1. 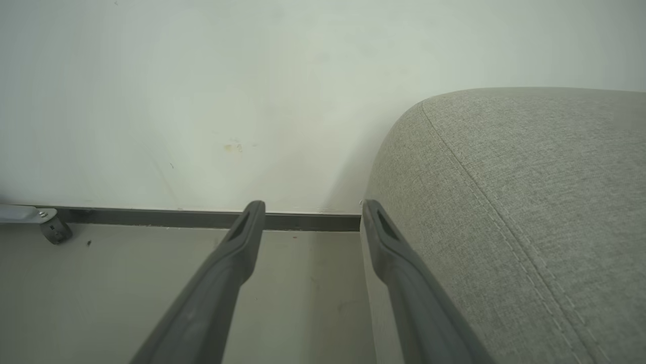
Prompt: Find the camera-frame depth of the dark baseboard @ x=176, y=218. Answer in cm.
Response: About 54.8 centimetres.

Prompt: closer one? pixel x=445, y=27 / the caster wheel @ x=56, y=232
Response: Pixel x=445, y=27.

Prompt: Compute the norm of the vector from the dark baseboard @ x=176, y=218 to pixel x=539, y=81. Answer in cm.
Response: About 69.2 centimetres.

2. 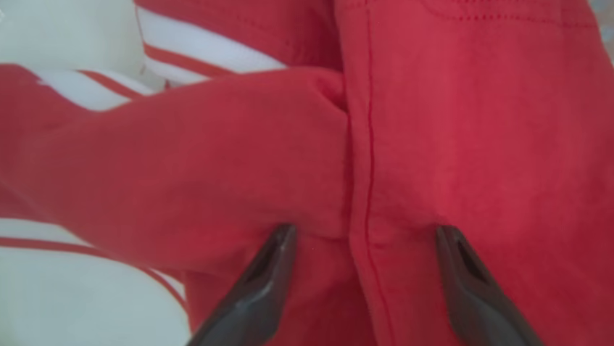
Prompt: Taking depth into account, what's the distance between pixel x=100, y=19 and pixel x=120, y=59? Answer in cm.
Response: About 1.5 centimetres.

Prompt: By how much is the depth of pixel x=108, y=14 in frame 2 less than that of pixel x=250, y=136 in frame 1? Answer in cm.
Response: 27.1 centimetres.

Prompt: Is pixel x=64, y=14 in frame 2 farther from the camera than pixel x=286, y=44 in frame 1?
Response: No.

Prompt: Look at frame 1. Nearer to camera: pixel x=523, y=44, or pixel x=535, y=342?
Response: Pixel x=535, y=342.

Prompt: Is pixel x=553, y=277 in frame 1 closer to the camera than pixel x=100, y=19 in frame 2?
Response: Yes.

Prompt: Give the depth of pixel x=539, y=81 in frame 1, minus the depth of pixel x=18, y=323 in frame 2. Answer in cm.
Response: 19.7 centimetres.

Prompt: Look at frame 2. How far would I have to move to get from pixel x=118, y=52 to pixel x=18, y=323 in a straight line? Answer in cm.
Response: About 10.4 centimetres.

